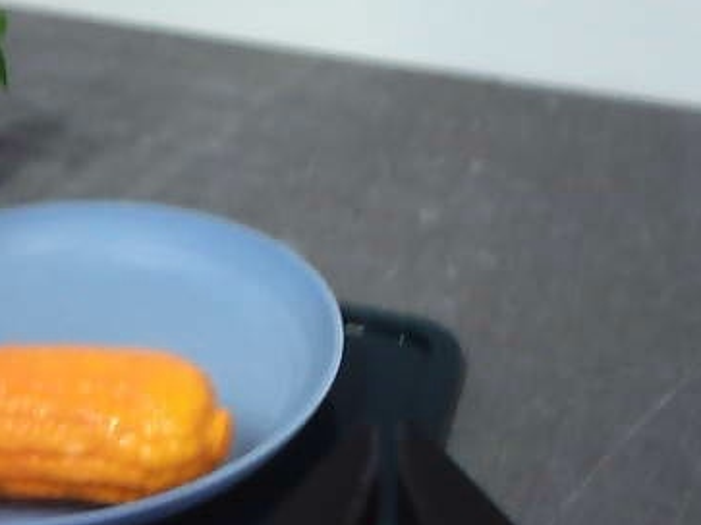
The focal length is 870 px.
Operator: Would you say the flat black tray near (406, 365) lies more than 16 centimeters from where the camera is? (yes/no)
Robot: yes
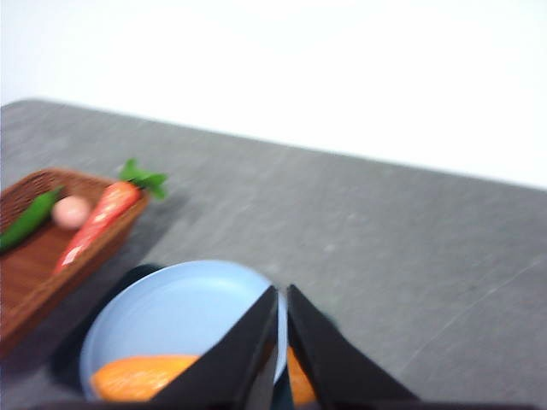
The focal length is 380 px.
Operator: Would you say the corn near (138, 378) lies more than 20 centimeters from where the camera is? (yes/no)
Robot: yes
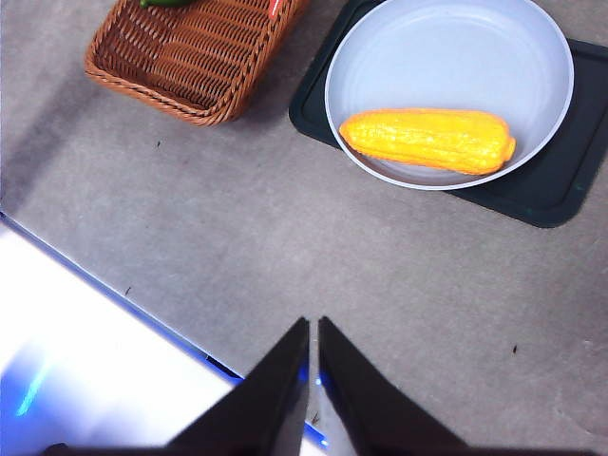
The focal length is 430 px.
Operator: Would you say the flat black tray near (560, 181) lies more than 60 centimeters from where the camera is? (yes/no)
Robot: no
